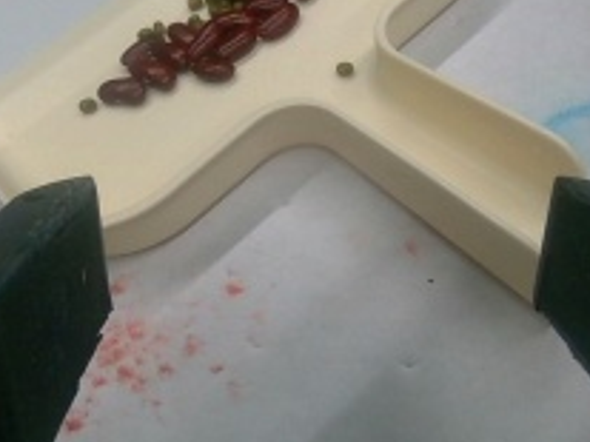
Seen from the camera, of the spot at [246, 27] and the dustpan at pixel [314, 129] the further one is the spot at [246, 27].
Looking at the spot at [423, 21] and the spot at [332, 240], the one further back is the spot at [423, 21].
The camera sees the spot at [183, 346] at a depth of 15.2 cm.
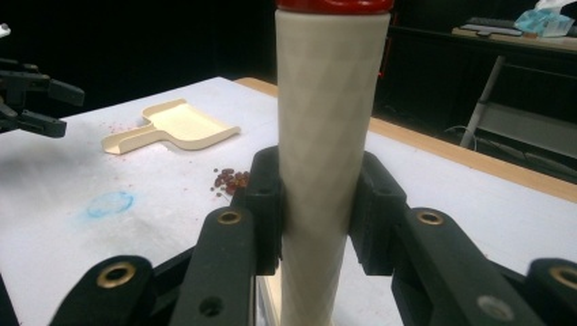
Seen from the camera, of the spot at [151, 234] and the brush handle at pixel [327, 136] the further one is the spot at [151, 234].
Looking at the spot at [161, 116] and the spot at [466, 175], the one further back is the spot at [161, 116].
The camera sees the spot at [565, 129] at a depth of 132.9 cm.
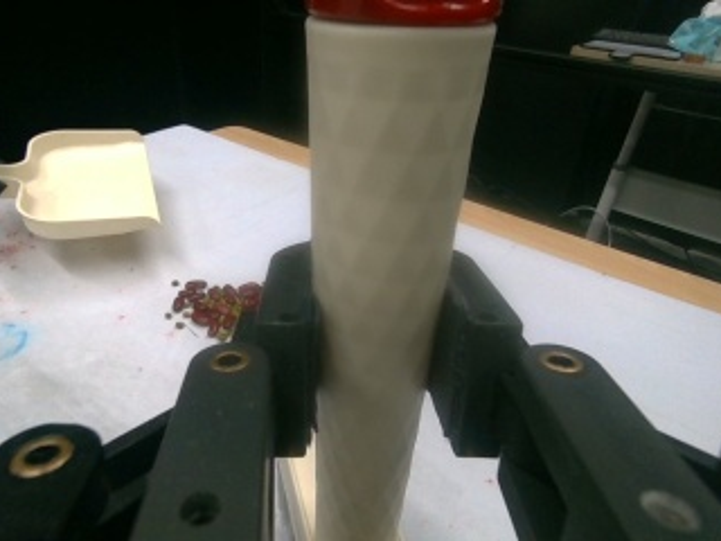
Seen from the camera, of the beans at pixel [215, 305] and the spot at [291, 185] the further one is the spot at [291, 185].
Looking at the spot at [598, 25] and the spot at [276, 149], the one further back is the spot at [598, 25].
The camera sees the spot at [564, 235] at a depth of 54.3 cm.
